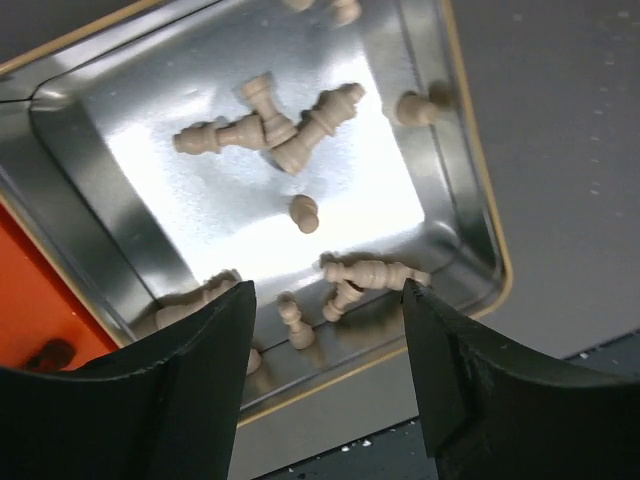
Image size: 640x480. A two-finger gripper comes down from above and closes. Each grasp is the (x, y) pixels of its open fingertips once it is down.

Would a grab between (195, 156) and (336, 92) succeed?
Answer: No

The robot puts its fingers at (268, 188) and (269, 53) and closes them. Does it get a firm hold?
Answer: Yes

